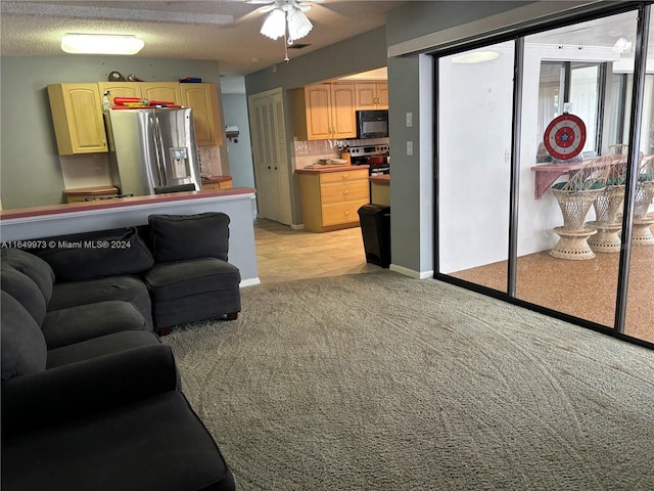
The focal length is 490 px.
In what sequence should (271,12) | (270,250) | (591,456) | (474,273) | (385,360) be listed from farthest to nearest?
(270,250) → (474,273) → (271,12) → (385,360) → (591,456)

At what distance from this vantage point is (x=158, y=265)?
3541 mm

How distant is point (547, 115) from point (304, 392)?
264 centimetres

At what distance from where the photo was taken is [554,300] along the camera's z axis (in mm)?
3656

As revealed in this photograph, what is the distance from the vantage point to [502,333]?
317 centimetres

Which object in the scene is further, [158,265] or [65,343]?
[158,265]

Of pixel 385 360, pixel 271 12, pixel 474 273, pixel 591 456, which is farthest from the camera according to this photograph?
pixel 474 273

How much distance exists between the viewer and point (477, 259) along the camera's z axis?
14.5ft

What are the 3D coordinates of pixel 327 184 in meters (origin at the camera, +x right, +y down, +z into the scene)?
(0.01, -0.82, 6.59)

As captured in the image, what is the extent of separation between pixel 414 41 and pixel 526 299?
2201 mm

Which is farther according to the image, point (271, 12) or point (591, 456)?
point (271, 12)

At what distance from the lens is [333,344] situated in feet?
10.3

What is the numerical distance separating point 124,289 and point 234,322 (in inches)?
33.3

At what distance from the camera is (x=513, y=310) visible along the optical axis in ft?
11.7

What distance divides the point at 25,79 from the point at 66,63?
46 cm

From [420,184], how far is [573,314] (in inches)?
63.0

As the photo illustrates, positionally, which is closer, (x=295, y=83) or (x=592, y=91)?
(x=592, y=91)

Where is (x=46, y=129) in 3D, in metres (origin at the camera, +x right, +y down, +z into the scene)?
(-3.15, -1.30, 5.49)

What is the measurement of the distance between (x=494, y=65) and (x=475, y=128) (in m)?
0.52

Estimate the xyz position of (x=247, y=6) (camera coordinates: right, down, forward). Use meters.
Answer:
(-0.61, -1.84, 3.76)

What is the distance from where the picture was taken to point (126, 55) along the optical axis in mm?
5656

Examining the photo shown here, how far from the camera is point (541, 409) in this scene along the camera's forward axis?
7.59 feet

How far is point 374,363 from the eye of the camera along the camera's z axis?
9.36 ft
